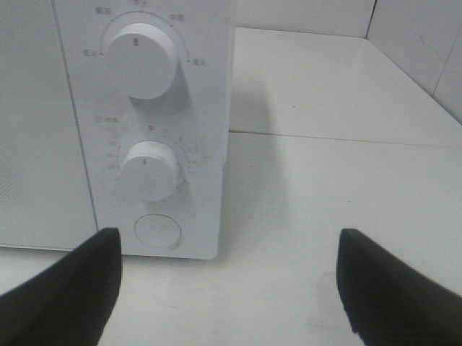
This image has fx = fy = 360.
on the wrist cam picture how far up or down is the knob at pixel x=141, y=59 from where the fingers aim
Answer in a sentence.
Shift 53 millimetres up to line up.

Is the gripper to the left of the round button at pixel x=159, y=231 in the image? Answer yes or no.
no

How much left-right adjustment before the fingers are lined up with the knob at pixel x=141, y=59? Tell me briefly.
Roughly 45 millimetres left.

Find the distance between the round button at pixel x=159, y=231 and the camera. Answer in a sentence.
The depth is 280 millimetres.

